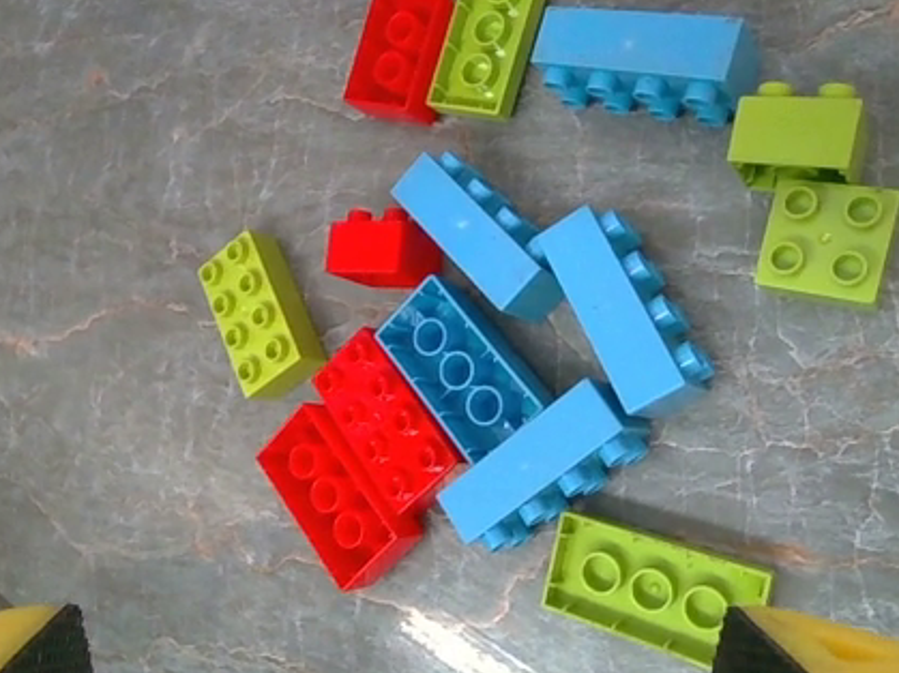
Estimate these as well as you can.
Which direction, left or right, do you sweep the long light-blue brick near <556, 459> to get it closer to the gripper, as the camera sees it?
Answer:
left
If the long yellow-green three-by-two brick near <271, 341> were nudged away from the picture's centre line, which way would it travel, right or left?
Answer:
left
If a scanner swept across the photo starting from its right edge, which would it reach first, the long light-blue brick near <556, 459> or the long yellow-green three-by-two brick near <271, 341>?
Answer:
the long light-blue brick
